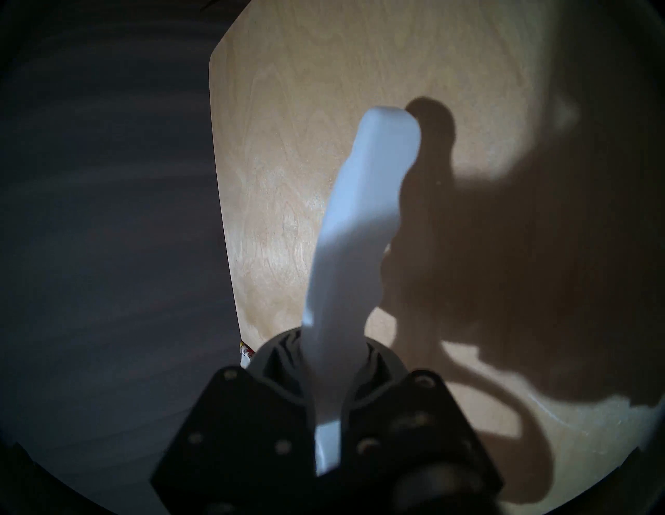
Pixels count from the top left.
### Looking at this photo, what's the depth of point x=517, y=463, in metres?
That's 0.083 metres.

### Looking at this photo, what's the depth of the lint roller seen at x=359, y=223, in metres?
That's 0.072 metres.

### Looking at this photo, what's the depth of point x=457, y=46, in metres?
That's 0.073 metres.

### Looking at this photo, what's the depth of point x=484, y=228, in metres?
That's 0.083 metres.

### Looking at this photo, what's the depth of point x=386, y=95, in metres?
That's 0.100 metres.

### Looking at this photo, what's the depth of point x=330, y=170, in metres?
That's 0.138 metres.

